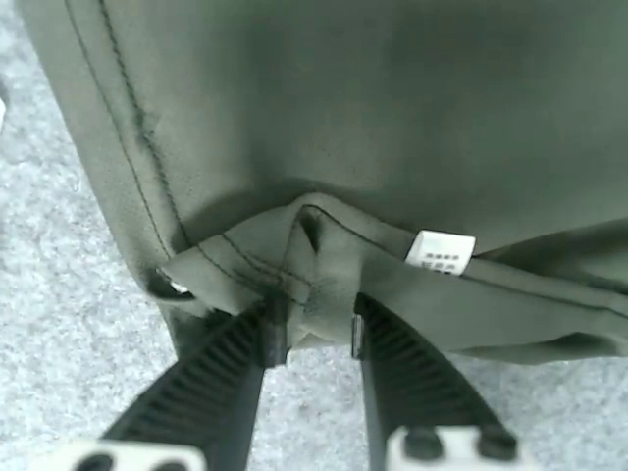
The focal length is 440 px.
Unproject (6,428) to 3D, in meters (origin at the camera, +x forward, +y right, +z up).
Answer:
(0.189, -0.132, -0.082)

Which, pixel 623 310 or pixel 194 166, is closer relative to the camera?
pixel 194 166

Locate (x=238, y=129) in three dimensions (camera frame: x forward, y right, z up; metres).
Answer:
(0.118, -0.020, 0.029)

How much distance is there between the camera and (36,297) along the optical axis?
15.2cm

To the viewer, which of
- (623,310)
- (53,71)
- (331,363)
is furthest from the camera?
(331,363)

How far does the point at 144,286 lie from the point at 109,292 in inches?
1.00

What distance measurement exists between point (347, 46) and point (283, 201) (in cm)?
4.5

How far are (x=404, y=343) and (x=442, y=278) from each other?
4.1cm

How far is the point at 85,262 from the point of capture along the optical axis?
0.477 feet

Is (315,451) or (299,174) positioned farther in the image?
(315,451)

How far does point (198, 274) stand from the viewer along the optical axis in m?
0.130

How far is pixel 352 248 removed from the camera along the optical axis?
133mm

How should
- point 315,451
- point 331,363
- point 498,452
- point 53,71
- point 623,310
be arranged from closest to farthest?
point 498,452, point 53,71, point 623,310, point 331,363, point 315,451

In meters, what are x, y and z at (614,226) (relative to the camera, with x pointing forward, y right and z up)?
(0.140, 0.095, 0.003)

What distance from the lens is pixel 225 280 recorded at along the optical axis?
0.431 feet

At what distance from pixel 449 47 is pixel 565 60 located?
0.034m

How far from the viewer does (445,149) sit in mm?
125

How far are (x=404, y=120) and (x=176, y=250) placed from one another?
7.6 cm

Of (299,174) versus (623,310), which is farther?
(623,310)

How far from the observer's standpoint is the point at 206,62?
0.357 feet

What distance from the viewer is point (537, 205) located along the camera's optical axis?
0.441 feet

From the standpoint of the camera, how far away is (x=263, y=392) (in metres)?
0.185

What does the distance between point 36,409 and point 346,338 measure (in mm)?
137
